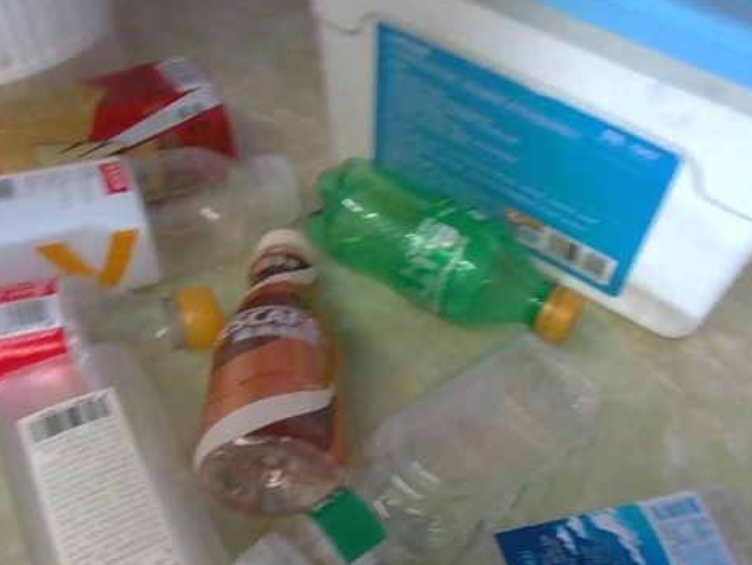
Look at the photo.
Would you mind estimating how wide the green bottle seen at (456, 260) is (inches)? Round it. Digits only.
2
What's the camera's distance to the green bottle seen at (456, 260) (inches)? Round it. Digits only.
13
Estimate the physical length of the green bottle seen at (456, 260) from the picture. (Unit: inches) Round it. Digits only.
6
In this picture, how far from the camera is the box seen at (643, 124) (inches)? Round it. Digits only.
11
